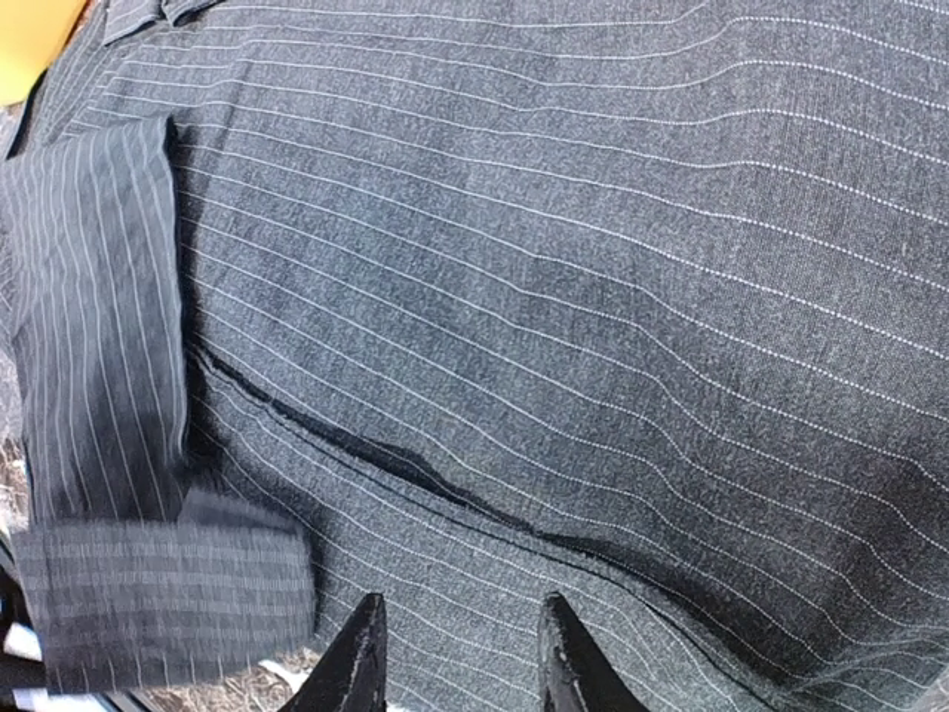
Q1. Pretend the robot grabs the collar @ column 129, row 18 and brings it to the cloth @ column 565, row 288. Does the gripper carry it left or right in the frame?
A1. right

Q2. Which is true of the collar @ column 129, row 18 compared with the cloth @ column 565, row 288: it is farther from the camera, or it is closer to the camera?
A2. farther

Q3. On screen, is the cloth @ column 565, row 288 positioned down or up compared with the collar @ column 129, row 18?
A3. down

